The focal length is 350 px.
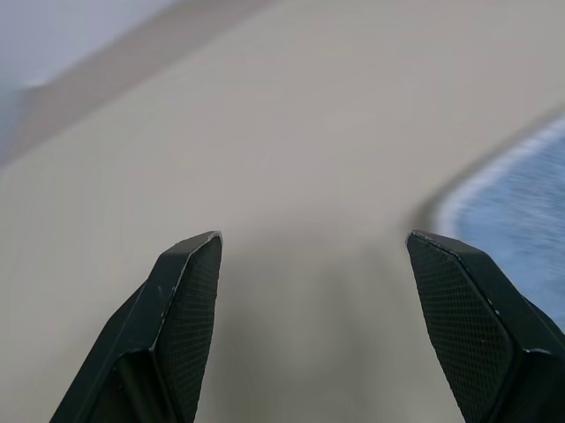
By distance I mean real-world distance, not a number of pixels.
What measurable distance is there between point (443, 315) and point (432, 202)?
82 millimetres

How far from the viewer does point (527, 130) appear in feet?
0.511

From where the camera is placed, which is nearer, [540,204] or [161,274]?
[161,274]

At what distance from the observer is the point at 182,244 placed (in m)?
0.086

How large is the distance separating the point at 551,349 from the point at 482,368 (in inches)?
0.51

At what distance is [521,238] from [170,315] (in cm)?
13.3

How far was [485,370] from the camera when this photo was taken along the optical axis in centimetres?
6.4

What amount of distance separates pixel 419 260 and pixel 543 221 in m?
0.075

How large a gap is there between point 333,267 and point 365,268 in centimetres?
1.3

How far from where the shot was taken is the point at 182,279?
6.9 cm

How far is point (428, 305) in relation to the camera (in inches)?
3.47

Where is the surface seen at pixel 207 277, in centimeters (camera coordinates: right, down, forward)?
(-1.8, 1.6, 8.5)

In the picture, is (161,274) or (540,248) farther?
(540,248)

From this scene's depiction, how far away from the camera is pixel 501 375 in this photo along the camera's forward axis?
0.196ft

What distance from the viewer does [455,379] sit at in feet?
0.245

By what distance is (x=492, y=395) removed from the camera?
0.062 meters

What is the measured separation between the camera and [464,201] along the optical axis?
14.7 cm

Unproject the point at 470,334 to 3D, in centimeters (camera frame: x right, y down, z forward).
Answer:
(3.7, 2.4, 6.8)

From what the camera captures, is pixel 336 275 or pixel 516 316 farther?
pixel 336 275

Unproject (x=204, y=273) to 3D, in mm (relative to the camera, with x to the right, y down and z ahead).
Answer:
(-19, 14, 82)

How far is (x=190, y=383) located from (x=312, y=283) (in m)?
0.071
